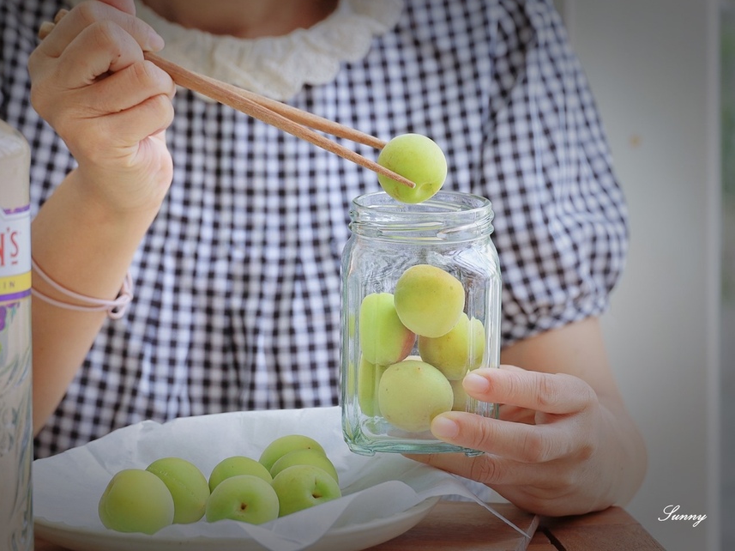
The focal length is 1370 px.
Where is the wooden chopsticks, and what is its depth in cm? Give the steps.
Position in the image: (268, 112)
Edge pixels: (44, 22), (412, 184)
Span in pixels = √((412 − 44)² + (184 − 22)²) = 402 px
Physical span ≈ 19.2 cm
Depth = focal length × physical span ÷ span in pixels = 1370 × 19.2 ÷ 402 = 65.4 cm
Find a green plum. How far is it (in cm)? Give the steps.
Position in the image: (136, 503)
Edge pixels: (99, 501), (173, 505)
Span in pixels = √((173 − 99)² + (505 − 501)²) = 74 px
Physical span ≈ 3.5 cm
Depth = focal length × physical span ÷ span in pixels = 1370 × 3.5 ÷ 74 = 64.8 cm
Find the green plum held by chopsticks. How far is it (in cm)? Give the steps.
Position in the image: (412, 166)
Edge pixels: (402, 134), (424, 200)
Span in pixels = √((424 − 402)² + (200 − 134)²) = 70 px
Physical span ≈ 3.4 cm
Depth = focal length × physical span ÷ span in pixels = 1370 × 3.4 ÷ 70 = 66.5 cm
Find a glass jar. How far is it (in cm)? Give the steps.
Position in the image: (416, 318)
Edge pixels: (395, 451), (437, 193)
Span in pixels = √((437 − 395)² + (451 − 193)²) = 261 px
Physical span ≈ 13.2 cm
Depth = focal length × physical span ÷ span in pixels = 1370 × 13.2 ÷ 261 = 69.3 cm
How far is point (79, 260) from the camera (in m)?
0.857
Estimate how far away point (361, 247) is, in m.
0.710
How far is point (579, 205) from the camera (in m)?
1.022
